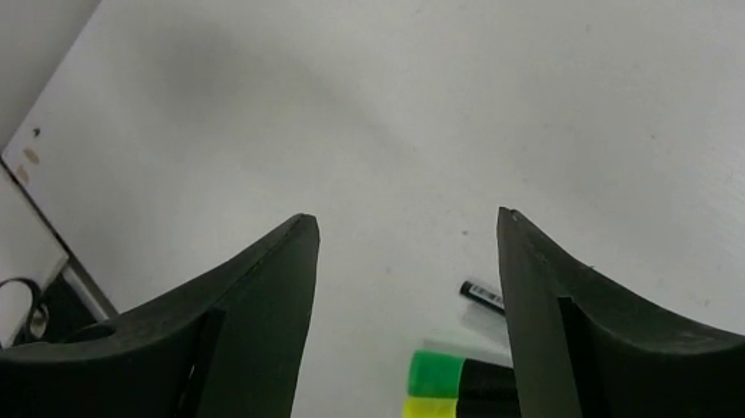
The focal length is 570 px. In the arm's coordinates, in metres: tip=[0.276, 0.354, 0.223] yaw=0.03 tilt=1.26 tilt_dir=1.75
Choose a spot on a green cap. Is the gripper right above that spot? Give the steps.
Green cap: at (435, 372)
Where the gripper would land: (559, 294)
Error right in the picture ≈ -0.070 m
Error up in the picture ≈ -0.040 m
Picture right, in the arm's axes = (cos(yaw), sin(yaw)) = (cos(0.03), sin(0.03)) = (1.000, 0.030)
Picture up, in the arm's axes = (-sin(yaw), cos(yaw)) = (-0.030, 1.000)
Move = error right · picture right + error up · picture up = -0.070 · (1.000, 0.030) + (-0.040) · (-0.030, 1.000) = (-0.069, -0.042) m
Target = tip + move = (0.276, 0.354) + (-0.069, -0.042) = (0.207, 0.312) m
Length of the move = √((-0.069)² + (-0.042)²) = 0.081 m
Lined up (within 0.02 m)? 0.081 ≥ 0.02, so no
